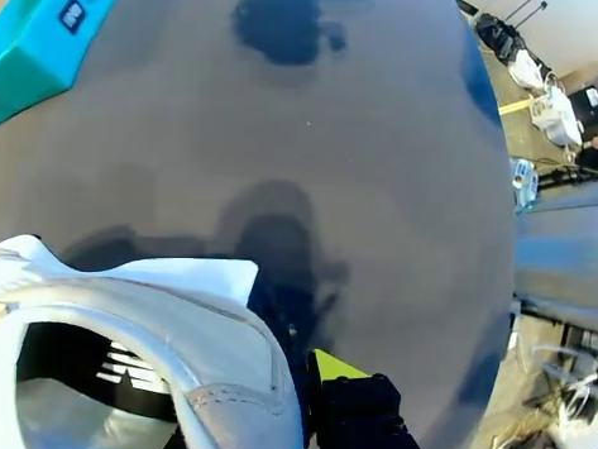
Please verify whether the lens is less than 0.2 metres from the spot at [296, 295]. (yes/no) no
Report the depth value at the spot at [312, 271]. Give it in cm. 25.9 centimetres
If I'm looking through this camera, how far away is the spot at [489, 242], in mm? 285 millimetres
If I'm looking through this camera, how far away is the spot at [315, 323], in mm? 256 millimetres
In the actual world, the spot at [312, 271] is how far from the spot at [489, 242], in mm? 240 millimetres
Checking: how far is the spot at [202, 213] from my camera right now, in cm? 25.3 centimetres
